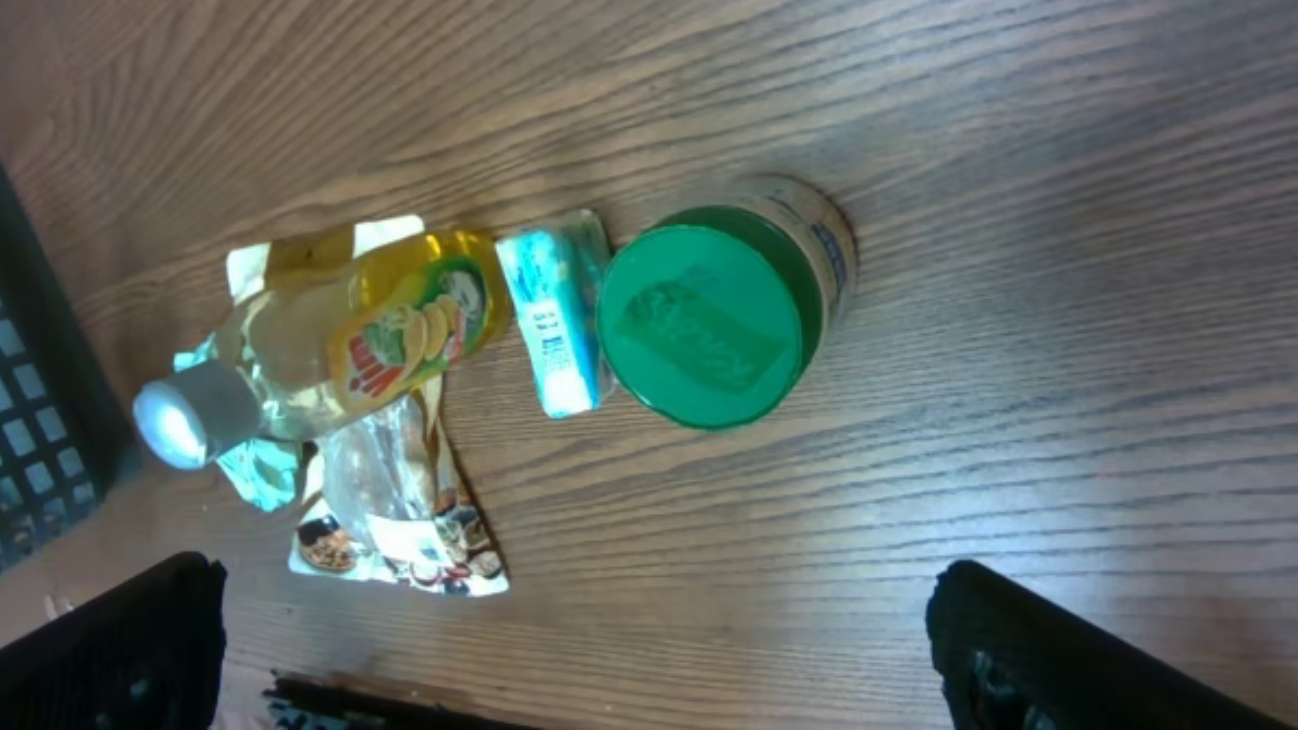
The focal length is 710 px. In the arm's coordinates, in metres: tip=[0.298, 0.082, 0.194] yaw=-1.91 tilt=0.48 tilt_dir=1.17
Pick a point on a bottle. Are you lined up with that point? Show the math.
Bottle: at (327, 345)
Where the gripper would land: (806, 302)
Error right in the image ≈ -0.159 m
Error up in the image ≈ -0.035 m
Image right, in the arm's axes = (cos(yaw), sin(yaw)) = (cos(-1.91), sin(-1.91)) = (-0.333, -0.943)
Image up, in the arm's axes = (-sin(yaw), cos(yaw)) = (0.943, -0.333)
Move = error right * image right + error up * image up = -0.159 * (-0.333, -0.943) + (-0.035) * (0.943, -0.333) = (0.020, 0.162) m
Target = tip + move = (0.298, 0.082) + (0.020, 0.162) = (0.318, 0.244) m
Length of the move = sqrt(0.020^2 + 0.162^2) = 0.163 m
Lined up (within 0.02 m)? 0.163 >= 0.02, so no
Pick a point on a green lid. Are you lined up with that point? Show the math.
Green lid: at (711, 312)
Where the gripper would land: (806, 302)
Error right in the image ≈ -0.026 m
Error up in the image ≈ -0.006 m
Image right, in the arm's axes = (cos(yaw), sin(yaw)) = (cos(-1.91), sin(-1.91)) = (-0.333, -0.943)
Image up, in the arm's axes = (-sin(yaw), cos(yaw)) = (0.943, -0.333)
Move = error right * image right + error up * image up = -0.026 * (-0.333, -0.943) + (-0.006) * (0.943, -0.333) = (0.003, 0.027) m
Target = tip + move = (0.298, 0.082) + (0.003, 0.027) = (0.301, 0.109) m
Length of the move = sqrt(0.003^2 + 0.027^2) = 0.027 m
Lined up (within 0.02 m)? 0.027 >= 0.02, so no
